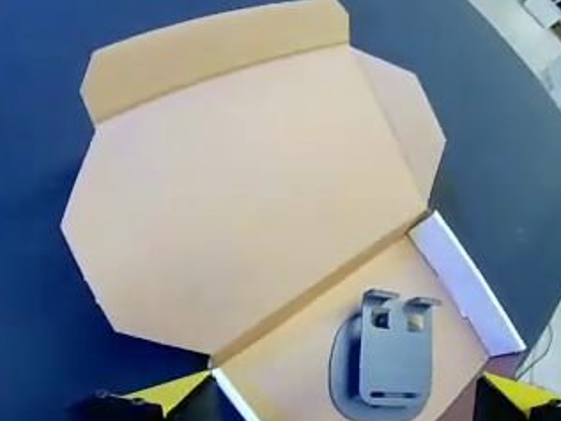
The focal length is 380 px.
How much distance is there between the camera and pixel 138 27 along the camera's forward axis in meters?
0.32

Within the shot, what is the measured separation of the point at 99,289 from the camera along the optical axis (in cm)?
16.4

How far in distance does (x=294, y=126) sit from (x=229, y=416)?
185 millimetres

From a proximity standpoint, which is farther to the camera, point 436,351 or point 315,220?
point 436,351

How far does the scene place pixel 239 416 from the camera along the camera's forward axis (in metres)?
0.21

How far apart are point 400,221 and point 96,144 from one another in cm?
20.0

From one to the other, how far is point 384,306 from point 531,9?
400.2 centimetres

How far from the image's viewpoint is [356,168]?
24.0 centimetres

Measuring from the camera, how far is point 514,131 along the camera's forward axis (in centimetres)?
41.1

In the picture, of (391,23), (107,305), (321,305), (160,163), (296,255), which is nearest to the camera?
(107,305)

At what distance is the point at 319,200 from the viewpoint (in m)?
0.23

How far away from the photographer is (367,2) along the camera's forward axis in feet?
1.43

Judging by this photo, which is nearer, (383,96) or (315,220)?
(315,220)

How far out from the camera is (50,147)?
0.25 metres

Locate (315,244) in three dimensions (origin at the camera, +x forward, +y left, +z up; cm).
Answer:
(22.0, -2.1, -2.0)

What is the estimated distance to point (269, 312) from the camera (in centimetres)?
20.1

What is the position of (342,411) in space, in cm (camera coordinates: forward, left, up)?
(22.3, -3.8, -13.5)

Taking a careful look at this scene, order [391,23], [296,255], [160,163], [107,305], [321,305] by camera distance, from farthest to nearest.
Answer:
[391,23]
[321,305]
[296,255]
[160,163]
[107,305]

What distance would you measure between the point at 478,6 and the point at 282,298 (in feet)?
10.11

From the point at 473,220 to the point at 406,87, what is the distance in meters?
0.15

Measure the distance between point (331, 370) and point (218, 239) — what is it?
0.12m

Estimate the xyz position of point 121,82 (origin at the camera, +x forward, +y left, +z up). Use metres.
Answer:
(0.176, 0.085, 0.068)

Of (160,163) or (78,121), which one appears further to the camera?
(78,121)
